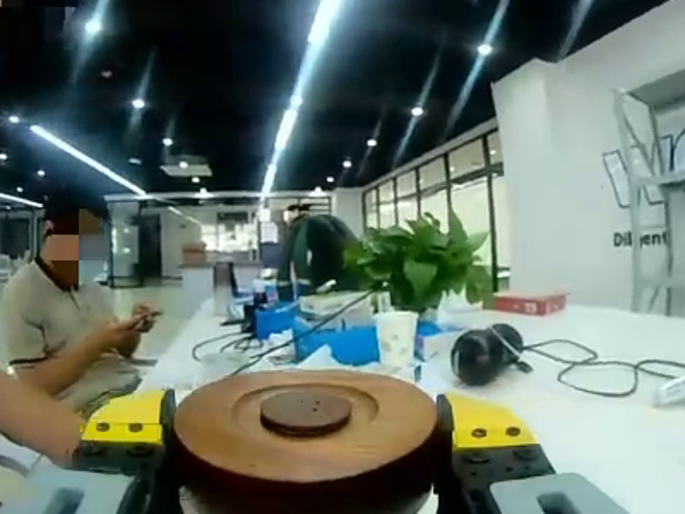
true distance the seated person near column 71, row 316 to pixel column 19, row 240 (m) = 5.296
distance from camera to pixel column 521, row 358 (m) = 0.611
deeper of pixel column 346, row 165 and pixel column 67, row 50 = pixel column 346, row 165
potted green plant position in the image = column 425, row 264
